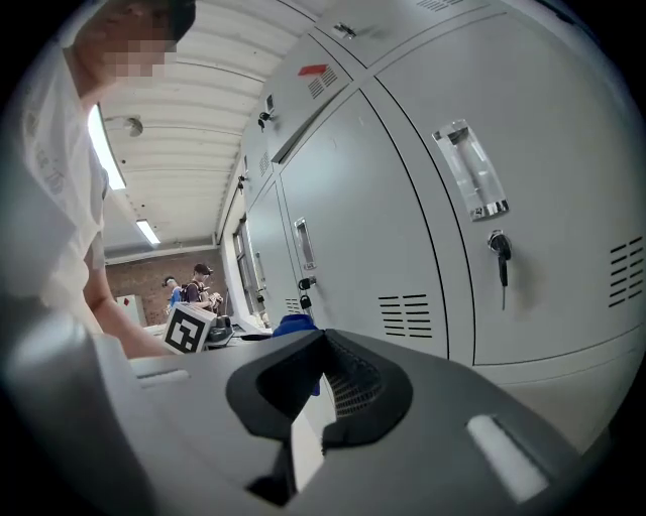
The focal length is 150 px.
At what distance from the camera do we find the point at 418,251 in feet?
0.517

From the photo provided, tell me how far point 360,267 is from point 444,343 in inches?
5.86

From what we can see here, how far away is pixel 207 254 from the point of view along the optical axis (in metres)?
3.680

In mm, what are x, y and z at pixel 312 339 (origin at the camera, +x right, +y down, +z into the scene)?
(-8, 53, 91)

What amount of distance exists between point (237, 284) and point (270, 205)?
3766mm

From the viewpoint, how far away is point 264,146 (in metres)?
0.404

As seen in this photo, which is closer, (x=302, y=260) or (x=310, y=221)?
(x=310, y=221)

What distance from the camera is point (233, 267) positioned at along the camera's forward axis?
3.480m

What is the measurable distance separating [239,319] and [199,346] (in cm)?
410.7

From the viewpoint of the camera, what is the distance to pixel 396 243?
176mm

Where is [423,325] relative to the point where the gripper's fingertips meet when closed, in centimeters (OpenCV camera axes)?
(12.7, 3.1, 5.3)

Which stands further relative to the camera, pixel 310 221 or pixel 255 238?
pixel 255 238

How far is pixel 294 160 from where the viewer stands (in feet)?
0.987

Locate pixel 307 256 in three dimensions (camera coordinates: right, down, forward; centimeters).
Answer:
(-3.7, 0.0, 30.9)

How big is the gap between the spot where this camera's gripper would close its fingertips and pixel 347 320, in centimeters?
16.4

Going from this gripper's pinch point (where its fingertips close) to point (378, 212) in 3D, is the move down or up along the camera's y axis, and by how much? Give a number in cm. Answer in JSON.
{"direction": "up", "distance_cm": 11.1}

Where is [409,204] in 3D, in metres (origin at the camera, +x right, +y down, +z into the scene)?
(0.096, -0.060, 0.157)

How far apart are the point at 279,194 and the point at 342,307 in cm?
30.8

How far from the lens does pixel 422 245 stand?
154mm

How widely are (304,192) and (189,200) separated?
3255mm

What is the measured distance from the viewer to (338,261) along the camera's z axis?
249 mm

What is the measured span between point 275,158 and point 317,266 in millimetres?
288

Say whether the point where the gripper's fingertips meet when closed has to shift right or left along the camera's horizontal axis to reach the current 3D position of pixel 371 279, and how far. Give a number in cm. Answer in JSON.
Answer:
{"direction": "right", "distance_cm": 7.2}

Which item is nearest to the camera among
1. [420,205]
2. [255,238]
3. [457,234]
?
[457,234]

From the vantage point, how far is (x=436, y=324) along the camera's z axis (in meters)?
0.148

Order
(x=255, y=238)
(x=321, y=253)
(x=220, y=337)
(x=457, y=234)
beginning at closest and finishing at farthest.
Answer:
(x=457, y=234) < (x=220, y=337) < (x=321, y=253) < (x=255, y=238)

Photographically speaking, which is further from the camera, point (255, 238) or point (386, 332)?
point (255, 238)
